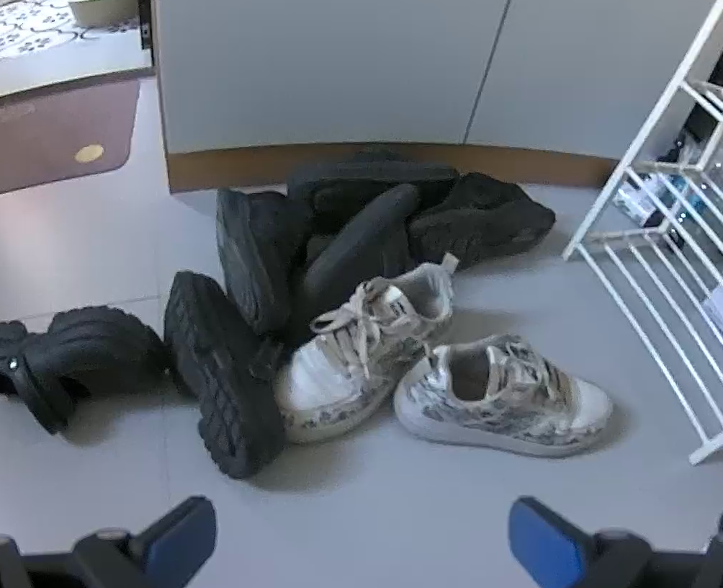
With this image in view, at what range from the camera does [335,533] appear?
20.84 inches

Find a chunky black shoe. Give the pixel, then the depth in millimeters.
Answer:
[226, 375], 529 millimeters

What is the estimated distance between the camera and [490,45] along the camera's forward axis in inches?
29.11

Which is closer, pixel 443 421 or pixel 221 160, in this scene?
pixel 443 421

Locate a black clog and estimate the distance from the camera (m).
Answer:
[68,350], 0.518 m

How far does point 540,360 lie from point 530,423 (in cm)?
7.7

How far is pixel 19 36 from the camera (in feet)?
4.482

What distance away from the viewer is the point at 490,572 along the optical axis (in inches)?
20.48

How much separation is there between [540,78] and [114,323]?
2.403 ft

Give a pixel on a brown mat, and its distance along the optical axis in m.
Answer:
(14, 148), 0.903 m

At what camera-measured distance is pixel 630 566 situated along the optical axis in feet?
0.238

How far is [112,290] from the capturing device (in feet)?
2.302

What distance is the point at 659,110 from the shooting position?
0.651 metres

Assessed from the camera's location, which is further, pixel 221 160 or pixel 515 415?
pixel 221 160

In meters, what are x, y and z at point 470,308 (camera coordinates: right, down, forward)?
(0.159, 0.020, 0.768)

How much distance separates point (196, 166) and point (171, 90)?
0.489ft

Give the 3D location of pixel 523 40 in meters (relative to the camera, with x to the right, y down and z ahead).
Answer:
(0.246, -0.403, 0.739)

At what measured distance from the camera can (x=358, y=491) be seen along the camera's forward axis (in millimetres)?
565

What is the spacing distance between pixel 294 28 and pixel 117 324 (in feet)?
1.474

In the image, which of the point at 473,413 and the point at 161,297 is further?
the point at 161,297
